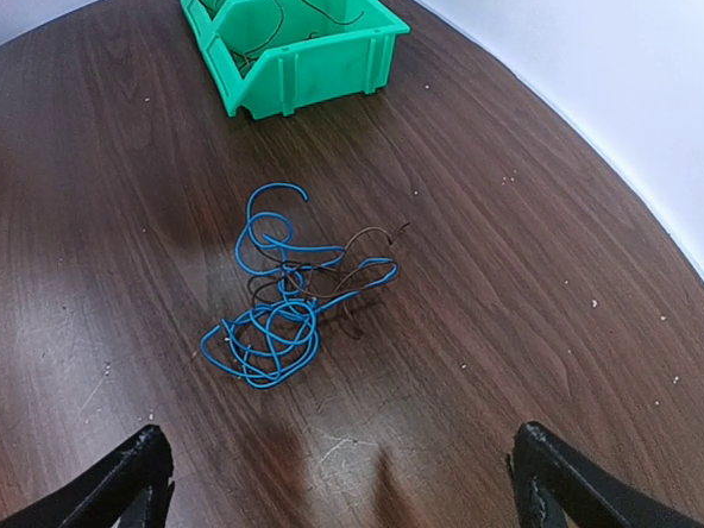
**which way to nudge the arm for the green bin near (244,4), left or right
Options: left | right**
left

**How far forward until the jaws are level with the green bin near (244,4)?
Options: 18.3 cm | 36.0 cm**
36.0 cm

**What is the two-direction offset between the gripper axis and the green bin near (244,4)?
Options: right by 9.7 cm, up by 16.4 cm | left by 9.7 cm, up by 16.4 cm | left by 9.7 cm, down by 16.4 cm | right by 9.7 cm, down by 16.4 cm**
left by 9.7 cm, up by 16.4 cm

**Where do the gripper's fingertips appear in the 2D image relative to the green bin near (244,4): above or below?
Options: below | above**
below

